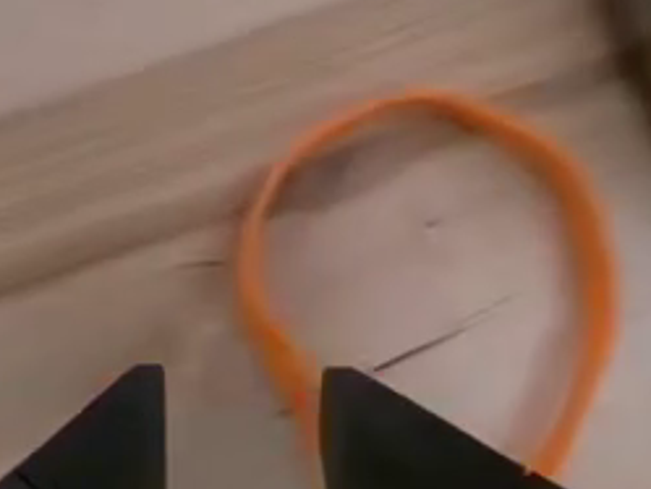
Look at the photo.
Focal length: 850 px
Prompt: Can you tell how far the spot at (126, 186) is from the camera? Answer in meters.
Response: 0.112

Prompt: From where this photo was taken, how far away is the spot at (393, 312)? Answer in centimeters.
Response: 12.2

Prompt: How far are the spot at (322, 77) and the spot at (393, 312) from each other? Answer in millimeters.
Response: 34

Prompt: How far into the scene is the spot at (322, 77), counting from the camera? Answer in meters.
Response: 0.121

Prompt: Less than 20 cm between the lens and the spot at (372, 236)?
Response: yes

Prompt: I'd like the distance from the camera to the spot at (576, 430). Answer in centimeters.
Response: 12.9

